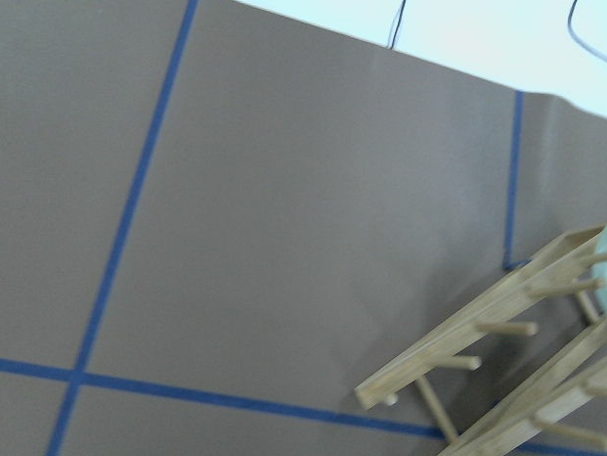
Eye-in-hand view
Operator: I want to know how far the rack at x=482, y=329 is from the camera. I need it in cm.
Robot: 42.6
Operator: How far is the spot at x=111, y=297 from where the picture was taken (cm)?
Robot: 40.9
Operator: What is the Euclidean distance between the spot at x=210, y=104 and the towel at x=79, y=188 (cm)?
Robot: not in view
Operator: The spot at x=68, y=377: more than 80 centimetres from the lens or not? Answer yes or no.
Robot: no
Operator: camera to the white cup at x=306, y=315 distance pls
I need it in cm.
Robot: not found
